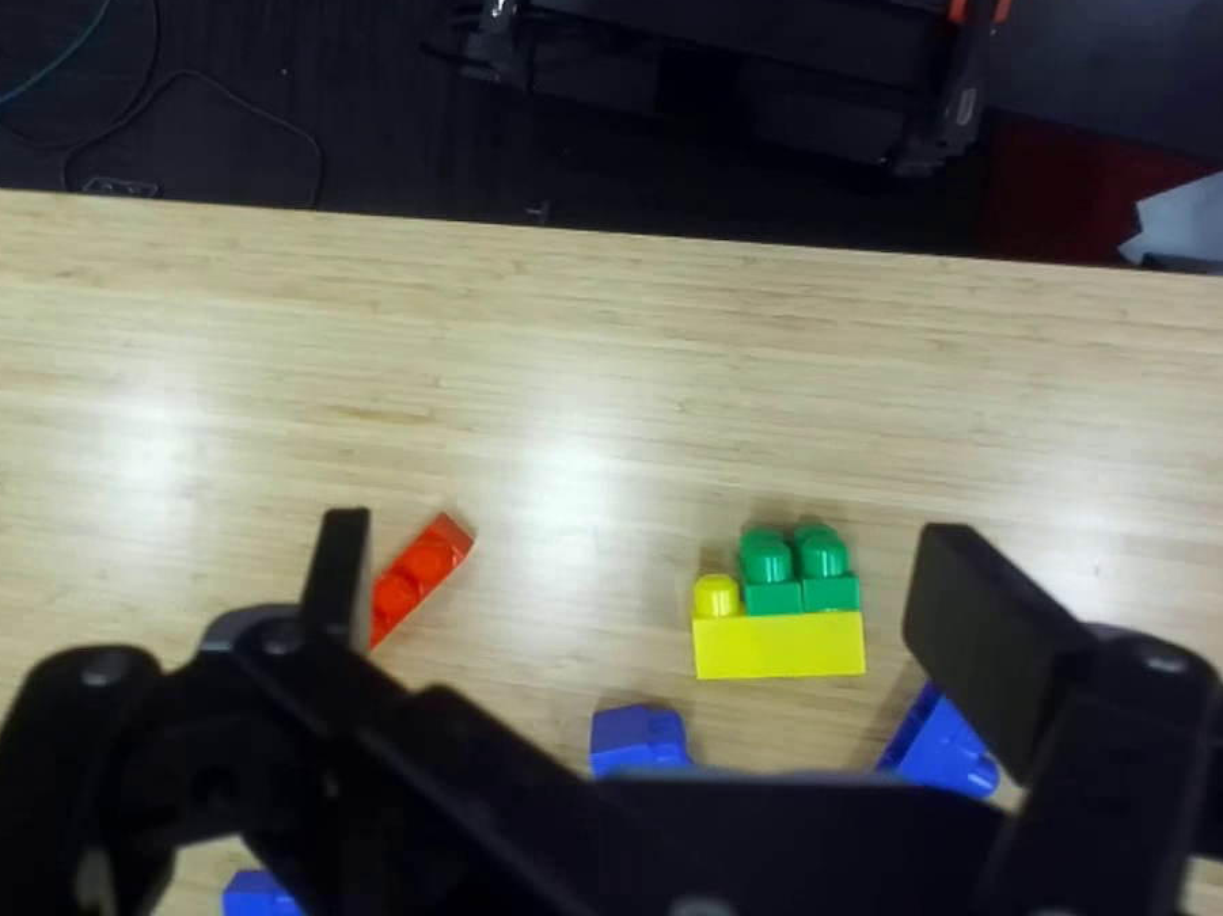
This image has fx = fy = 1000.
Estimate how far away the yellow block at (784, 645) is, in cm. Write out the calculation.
Real size ≈ 9.4 cm
Opposite edges: (694, 649), (862, 642)
Size in pixels = √((862 - 694)² + (649 - 642)²) = 168 px
Distance from the camera = focal length · real size / size in pixels = 1000 · 9.4 / 168 = 56.0 cm
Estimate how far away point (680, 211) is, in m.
1.431
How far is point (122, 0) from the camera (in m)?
1.534
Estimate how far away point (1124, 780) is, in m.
0.089
